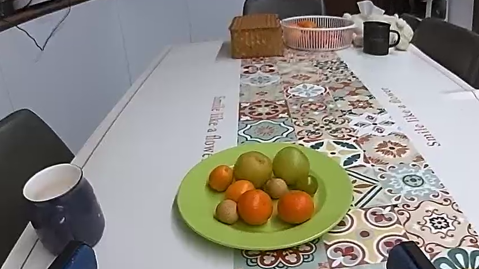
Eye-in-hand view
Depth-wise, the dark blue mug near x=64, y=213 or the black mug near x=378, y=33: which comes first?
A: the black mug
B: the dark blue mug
B
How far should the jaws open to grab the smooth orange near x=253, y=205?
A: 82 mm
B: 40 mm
B
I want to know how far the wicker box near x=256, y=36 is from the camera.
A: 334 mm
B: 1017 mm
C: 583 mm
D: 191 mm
B
